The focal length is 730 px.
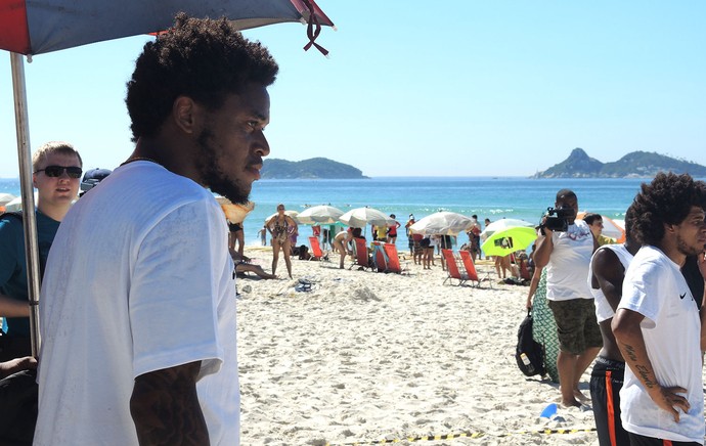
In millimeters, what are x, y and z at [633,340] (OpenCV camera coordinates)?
(1043, 435, 2707)

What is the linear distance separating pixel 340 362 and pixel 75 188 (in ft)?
16.7

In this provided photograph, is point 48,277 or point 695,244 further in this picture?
point 695,244

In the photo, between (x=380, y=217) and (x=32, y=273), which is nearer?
(x=32, y=273)

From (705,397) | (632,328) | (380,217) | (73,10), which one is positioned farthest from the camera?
(380,217)

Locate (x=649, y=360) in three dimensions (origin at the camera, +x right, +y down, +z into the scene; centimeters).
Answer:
(111, 52, 273)

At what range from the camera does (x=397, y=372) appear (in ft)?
24.1

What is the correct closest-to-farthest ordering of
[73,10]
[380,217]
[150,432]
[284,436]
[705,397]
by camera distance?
[150,432] → [73,10] → [284,436] → [705,397] → [380,217]

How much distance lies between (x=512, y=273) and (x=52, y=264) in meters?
18.3

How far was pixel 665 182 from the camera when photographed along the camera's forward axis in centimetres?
297

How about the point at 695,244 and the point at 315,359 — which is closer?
the point at 695,244

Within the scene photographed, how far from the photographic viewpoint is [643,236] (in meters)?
2.92

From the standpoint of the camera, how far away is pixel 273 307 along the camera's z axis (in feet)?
38.6

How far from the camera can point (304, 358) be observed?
789 centimetres

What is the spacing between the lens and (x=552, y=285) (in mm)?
5922

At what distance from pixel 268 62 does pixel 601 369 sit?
7.75 feet

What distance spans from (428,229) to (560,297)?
17168 mm

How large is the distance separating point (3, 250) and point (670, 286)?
2.53 m

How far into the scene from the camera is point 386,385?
22.3 feet

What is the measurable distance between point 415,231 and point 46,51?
21.6m

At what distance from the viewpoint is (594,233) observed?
7277 mm

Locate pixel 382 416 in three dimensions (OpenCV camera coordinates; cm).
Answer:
(23, 151, 567)

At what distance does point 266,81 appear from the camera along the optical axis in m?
1.51
